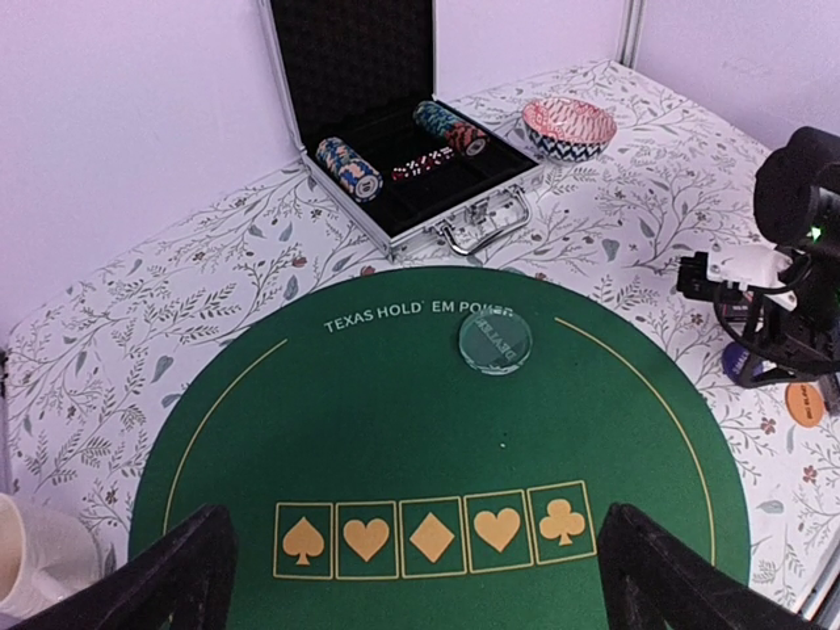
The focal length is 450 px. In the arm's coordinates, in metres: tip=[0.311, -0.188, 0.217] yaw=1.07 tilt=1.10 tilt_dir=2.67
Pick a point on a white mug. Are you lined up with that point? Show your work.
White mug: at (57, 545)
Where the gripper would land if lowered straight down: (434, 580)
Error right in the image ~ -0.287 m
Error up in the image ~ -0.020 m (as if seen from straight overhead; perspective puts the point's pixel above the landing spot)
Image right, in the arm's axes = (cos(yaw), sin(yaw)) = (cos(1.07), sin(1.07)) = (0.480, 0.877)
Image up, in the arm's axes = (-sin(yaw), cos(yaw)) = (-0.877, 0.480)
Move = error right * image right + error up * image up = -0.287 * (0.480, 0.877) + (-0.020) * (-0.877, 0.480) = (-0.120, -0.261) m
Target = tip + move = (0.311, -0.188) + (-0.120, -0.261) = (0.191, -0.449) m
Length of the move = sqrt((-0.120)**2 + (-0.261)**2) = 0.287 m
Lined up (within 0.02 m)? 0.287 >= 0.02, so no
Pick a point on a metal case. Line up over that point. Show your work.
Metal case: at (477, 222)
Where the gripper would land if lowered straight down: (434, 580)
Error right in the image ~ 0.049 m
Error up in the image ~ 0.328 m
Image right, in the arm's axes = (cos(yaw), sin(yaw)) = (cos(1.07), sin(1.07)) = (0.480, 0.877)
Image up, in the arm's axes = (-sin(yaw), cos(yaw)) = (-0.877, 0.480)
Move = error right * image right + error up * image up = 0.049 * (0.480, 0.877) + 0.328 * (-0.877, 0.480) = (-0.264, 0.200) m
Target = tip + move = (0.311, -0.188) + (-0.264, 0.200) = (0.047, 0.012) m
Length of the move = sqrt((-0.264)**2 + 0.200**2) = 0.331 m
Lined up before moving (within 0.02 m)? 0.331 >= 0.02, so no
